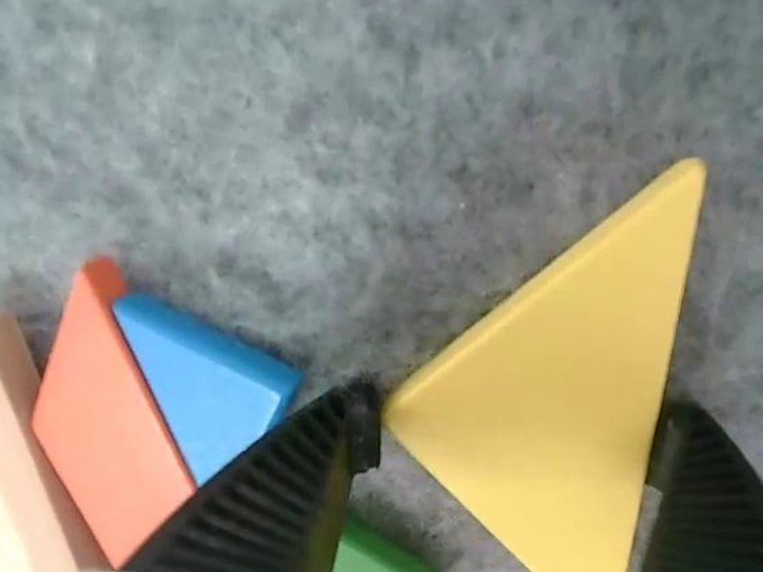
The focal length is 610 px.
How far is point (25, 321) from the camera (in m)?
0.12
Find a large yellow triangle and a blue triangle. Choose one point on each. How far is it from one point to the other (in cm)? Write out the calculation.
Large yellow triangle: at (531, 417), depth ≈ 10.9 cm
Blue triangle: at (220, 390), depth ≈ 10.9 cm
Gap in the image plane ≈ 5.5 cm
Depth gap = 10.9 − 10.9 = 0.0 cm
Distance = √(gap in the image plane² + depth gap²) = √(5.5² + 0.0²) = 5.5 cm
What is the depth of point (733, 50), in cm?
9.7
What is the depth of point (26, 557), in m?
0.12
